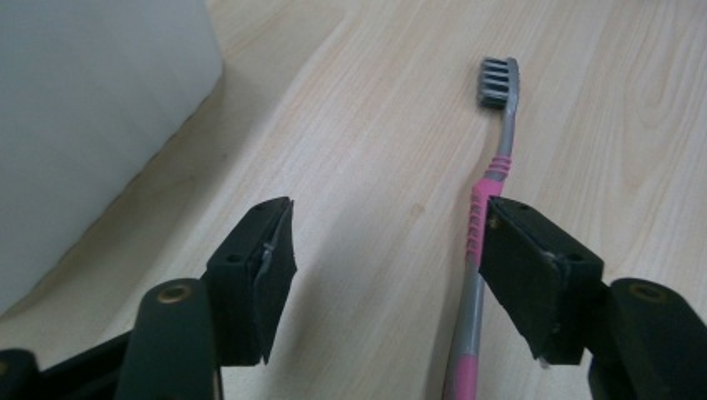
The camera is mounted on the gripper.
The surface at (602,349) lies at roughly 6.5 centimetres from the camera.
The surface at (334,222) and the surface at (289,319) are 4.2 centimetres apart.
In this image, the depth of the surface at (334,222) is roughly 15.1 centimetres.
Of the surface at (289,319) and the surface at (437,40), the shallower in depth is the surface at (289,319).
